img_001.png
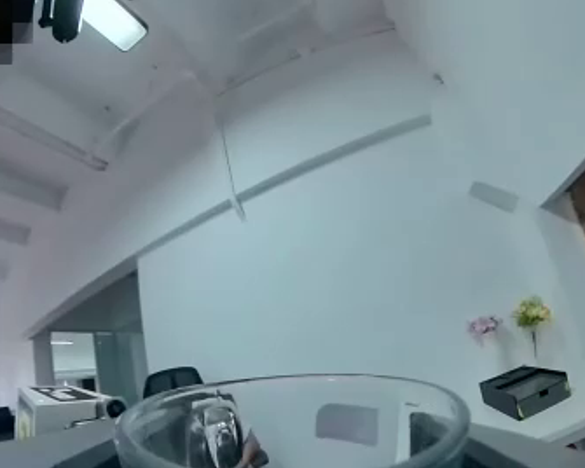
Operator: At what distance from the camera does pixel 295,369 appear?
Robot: approximately 1.22 m
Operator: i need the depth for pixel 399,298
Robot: approximately 1.15 m
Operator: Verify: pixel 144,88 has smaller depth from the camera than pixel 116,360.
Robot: yes
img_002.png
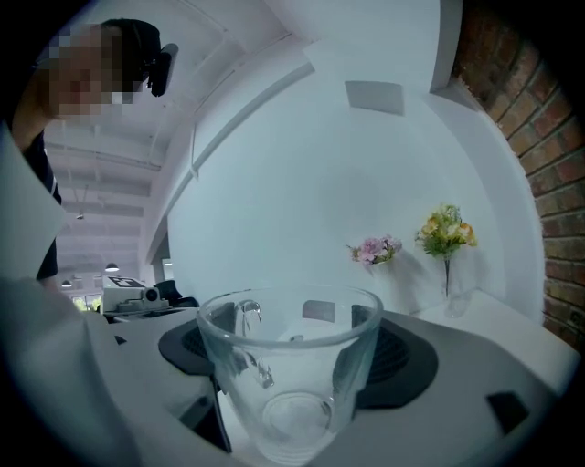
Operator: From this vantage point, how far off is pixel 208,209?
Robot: approximately 0.92 m
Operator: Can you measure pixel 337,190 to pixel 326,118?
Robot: approximately 0.38 m
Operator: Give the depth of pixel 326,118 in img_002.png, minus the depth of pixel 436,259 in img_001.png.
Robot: -0.63 m
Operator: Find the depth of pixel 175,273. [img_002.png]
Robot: approximately 1.30 m
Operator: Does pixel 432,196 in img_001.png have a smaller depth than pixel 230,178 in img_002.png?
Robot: no
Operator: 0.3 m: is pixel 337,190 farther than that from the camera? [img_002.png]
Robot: yes
